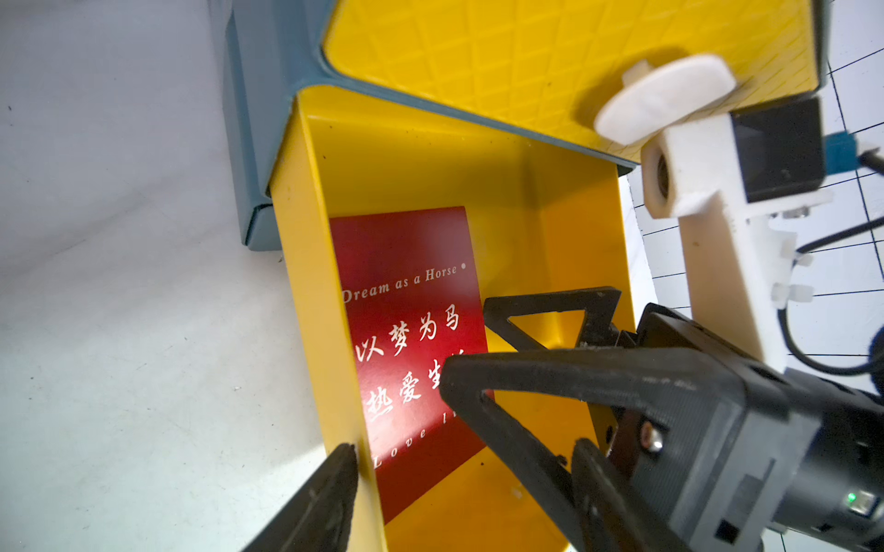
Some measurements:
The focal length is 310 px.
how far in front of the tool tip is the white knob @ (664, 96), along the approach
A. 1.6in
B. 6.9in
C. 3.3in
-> A
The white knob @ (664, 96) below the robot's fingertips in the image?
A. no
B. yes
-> A
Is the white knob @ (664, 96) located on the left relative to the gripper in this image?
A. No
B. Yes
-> A
